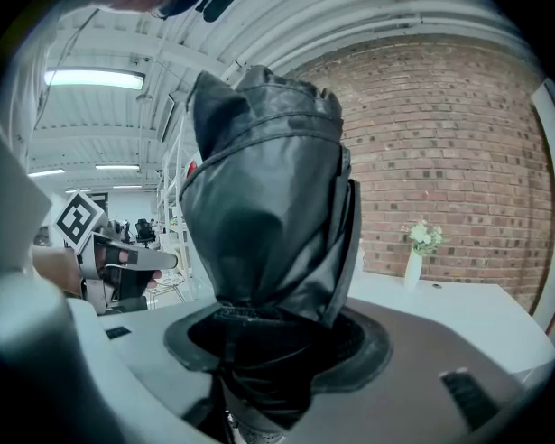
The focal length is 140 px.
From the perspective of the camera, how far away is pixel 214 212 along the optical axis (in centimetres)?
6.8

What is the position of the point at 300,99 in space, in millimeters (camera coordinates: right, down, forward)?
(14, -71, 64)

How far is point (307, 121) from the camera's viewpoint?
0.065 metres

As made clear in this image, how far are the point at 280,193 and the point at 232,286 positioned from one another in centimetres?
5.9

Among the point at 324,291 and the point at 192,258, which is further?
the point at 192,258

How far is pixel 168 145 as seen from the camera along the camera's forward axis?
6.512ft

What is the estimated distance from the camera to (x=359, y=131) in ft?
2.252

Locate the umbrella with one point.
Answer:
(269, 223)

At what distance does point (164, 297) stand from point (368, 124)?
267.9cm

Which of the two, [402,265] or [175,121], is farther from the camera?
[175,121]

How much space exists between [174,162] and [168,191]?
54.6cm

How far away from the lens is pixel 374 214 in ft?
2.278

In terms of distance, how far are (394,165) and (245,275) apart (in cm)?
91.7

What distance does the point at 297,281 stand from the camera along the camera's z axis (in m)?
0.070

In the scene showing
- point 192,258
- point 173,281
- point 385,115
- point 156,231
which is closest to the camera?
point 385,115

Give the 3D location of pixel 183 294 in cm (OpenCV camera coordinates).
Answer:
(-93.8, 72.2, 111.0)

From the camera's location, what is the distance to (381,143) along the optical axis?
2.031ft

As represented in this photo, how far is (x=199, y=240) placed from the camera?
74 mm
